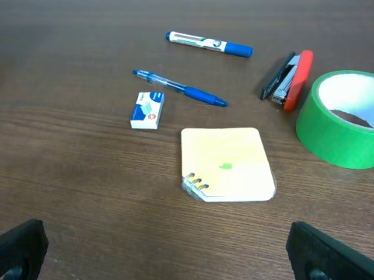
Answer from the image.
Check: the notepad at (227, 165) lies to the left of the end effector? Nope.
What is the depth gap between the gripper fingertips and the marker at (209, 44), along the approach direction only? 339 millimeters.
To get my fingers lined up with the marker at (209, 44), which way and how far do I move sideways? Right 61 millimeters.
